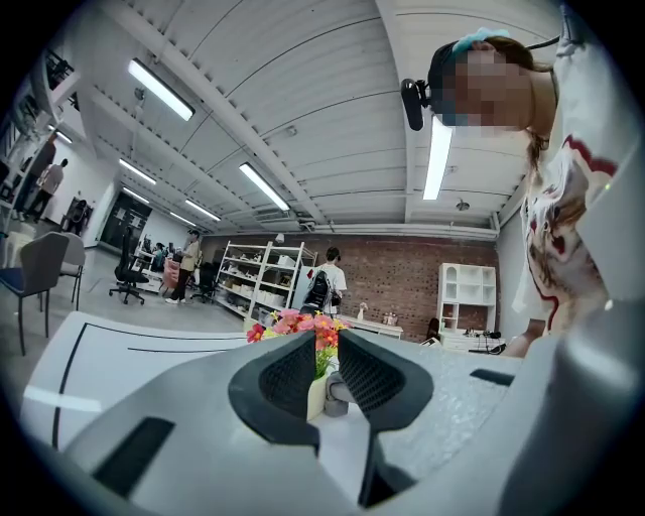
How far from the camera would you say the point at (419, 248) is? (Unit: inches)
111.9

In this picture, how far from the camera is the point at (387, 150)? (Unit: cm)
173.2

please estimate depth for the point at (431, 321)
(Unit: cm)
225.1

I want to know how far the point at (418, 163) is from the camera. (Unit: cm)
176.3

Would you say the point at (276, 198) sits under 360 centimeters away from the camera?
yes

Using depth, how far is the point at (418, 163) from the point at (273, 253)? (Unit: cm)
361.3

